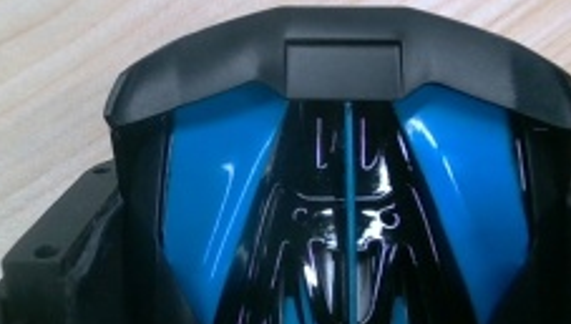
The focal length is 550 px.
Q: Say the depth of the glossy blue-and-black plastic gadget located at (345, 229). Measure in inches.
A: It's 2.9 in away.
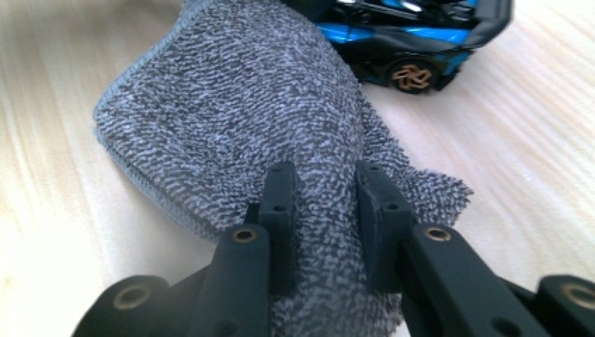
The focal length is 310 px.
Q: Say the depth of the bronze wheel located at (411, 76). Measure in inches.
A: It's 5.6 in away.
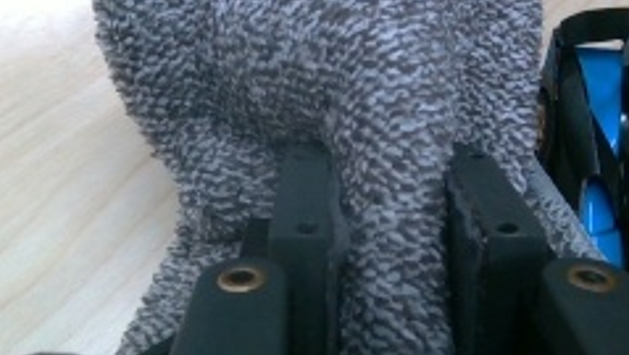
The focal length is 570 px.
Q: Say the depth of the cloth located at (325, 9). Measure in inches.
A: It's 3.4 in away.
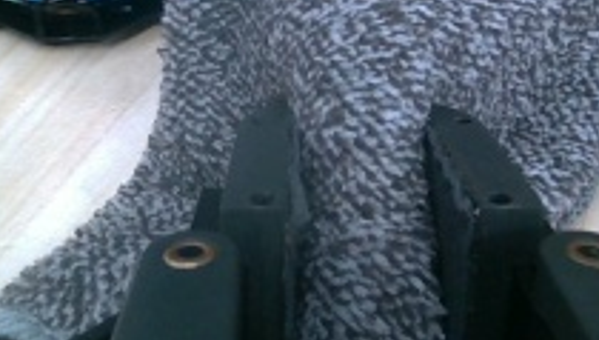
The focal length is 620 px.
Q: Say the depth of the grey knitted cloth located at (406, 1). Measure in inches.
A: It's 3.7 in away.
